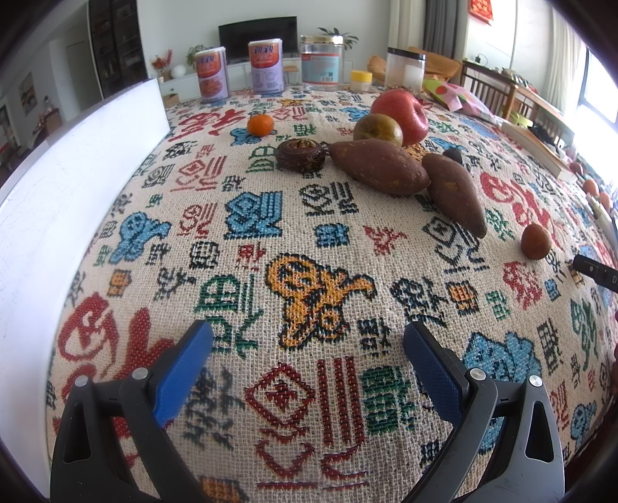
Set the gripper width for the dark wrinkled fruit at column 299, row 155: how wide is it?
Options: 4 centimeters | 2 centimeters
4 centimeters

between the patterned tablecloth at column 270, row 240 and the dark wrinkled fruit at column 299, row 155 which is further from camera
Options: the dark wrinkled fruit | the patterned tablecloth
the dark wrinkled fruit

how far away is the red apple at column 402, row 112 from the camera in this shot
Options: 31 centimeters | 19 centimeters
19 centimeters

